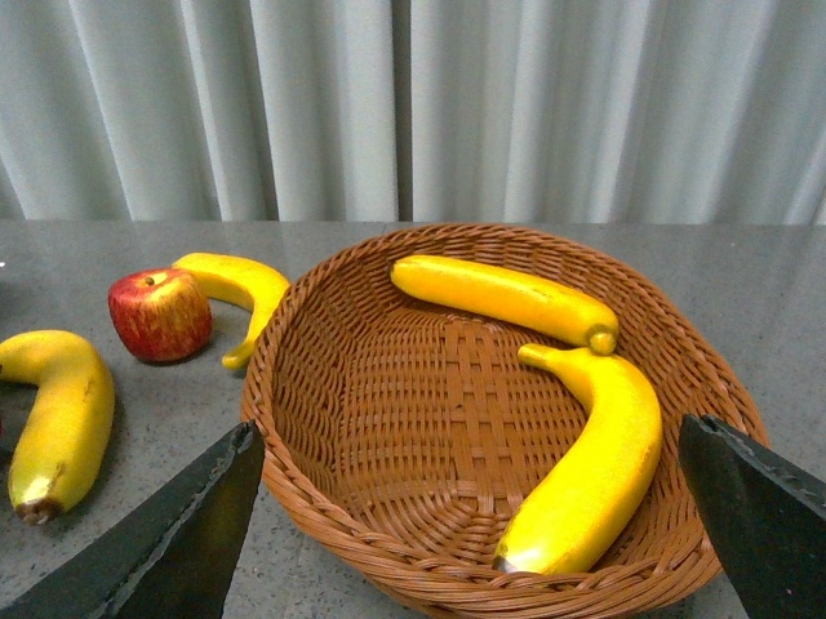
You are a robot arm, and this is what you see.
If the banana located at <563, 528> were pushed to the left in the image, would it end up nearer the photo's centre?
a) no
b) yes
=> b) yes
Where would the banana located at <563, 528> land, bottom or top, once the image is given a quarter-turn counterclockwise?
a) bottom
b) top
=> b) top
